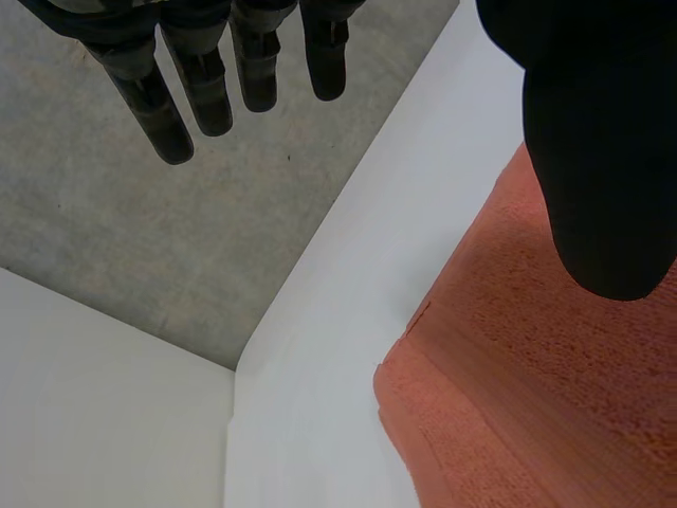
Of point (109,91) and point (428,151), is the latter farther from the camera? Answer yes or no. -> no
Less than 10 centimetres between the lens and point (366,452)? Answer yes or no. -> no
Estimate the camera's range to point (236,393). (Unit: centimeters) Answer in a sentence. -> The distance from the camera to point (236,393) is 61.3 centimetres.
